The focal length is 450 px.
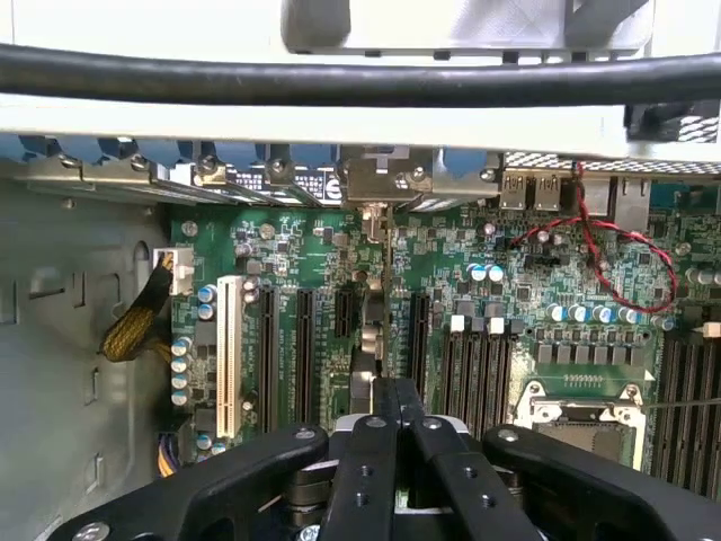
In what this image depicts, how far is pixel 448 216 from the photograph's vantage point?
240mm

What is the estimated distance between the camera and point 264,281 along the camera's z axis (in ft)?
0.796

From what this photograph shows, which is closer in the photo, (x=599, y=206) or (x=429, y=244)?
(x=599, y=206)

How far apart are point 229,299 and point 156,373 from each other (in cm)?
6.1

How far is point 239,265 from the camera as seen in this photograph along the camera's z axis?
0.793 ft

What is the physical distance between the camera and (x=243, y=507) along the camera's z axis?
9.1 cm

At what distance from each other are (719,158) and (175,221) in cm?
22.9

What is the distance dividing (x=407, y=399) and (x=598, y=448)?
0.177 meters

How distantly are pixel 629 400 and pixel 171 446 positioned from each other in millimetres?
250

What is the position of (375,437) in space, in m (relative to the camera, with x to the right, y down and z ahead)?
(0.004, 0.039, 0.106)

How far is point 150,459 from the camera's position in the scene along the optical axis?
0.238 meters

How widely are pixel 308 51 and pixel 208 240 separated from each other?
0.120 m

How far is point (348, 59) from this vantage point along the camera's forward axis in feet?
0.819

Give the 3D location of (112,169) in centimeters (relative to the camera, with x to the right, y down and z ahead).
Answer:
(-7.2, -3.1, 12.8)

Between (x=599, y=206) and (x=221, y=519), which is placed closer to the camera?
(x=221, y=519)

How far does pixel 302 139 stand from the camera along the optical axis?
0.287ft

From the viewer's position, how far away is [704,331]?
231 millimetres

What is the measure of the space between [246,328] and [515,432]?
167mm

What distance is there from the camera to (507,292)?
0.799 ft

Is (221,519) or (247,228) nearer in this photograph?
(221,519)

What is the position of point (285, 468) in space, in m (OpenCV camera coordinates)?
(-0.016, 0.042, 0.097)

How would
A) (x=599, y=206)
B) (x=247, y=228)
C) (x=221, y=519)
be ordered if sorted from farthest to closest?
(x=247, y=228), (x=599, y=206), (x=221, y=519)

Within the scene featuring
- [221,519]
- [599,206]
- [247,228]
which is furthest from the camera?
[247,228]
